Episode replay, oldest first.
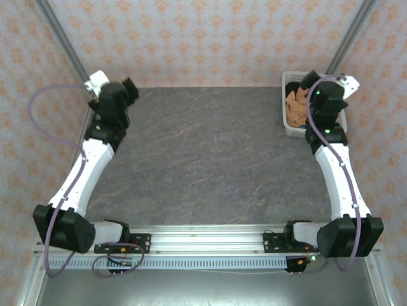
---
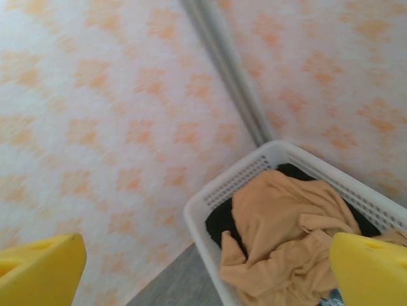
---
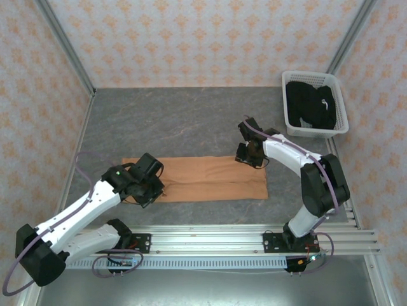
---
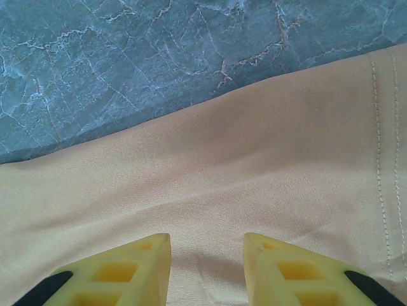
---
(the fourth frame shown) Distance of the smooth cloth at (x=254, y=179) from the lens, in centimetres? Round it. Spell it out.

Thirteen centimetres

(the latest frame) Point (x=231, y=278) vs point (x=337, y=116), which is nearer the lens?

Point (x=337, y=116)

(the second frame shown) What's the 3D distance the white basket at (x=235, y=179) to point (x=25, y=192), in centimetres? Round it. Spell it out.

Thirty-eight centimetres

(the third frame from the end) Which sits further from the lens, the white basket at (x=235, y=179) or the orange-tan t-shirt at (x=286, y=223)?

The white basket

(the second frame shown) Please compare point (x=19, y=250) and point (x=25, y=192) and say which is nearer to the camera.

Point (x=19, y=250)

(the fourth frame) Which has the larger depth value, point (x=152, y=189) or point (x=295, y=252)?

Point (x=152, y=189)

